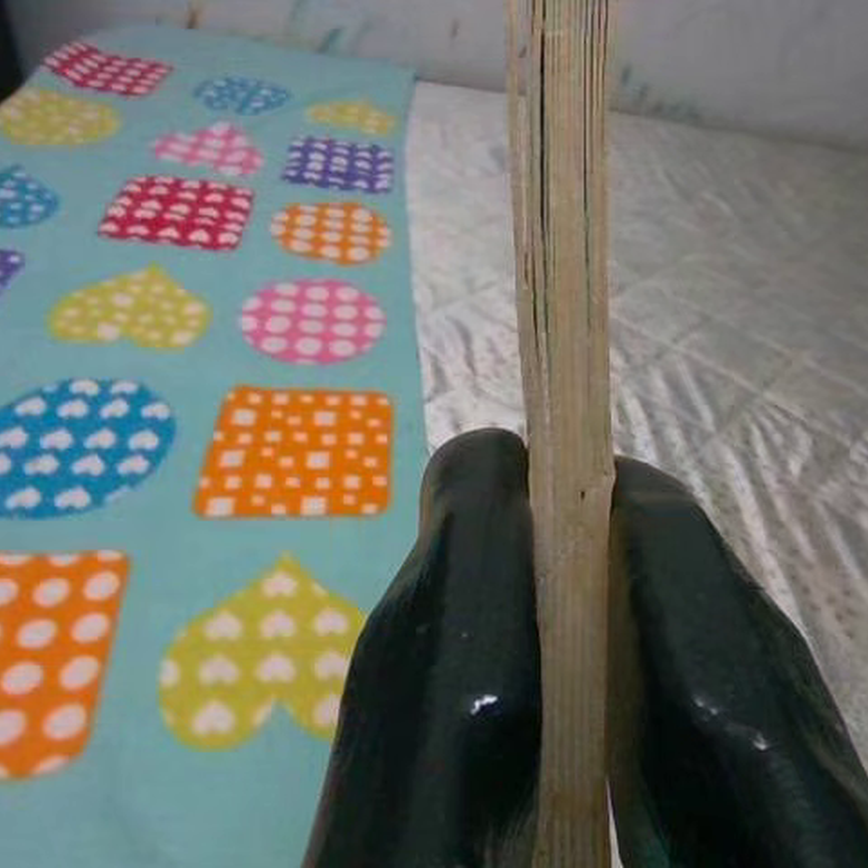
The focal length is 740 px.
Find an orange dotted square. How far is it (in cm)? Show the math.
Pixel: (295, 452)
Opposite edges: (207, 451), (389, 458)
Size in pixels = sqrt((389 - 207)^2 + (458 - 451)^2) = 182 px
Physical size ≈ 13.1 cm
Distance from the camera = focal length * physical size / size in pixels = 740 * 13.1 / 182 = 53.3 cm
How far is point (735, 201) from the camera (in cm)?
106.3
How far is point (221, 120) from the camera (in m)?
0.92
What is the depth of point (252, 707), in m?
0.40
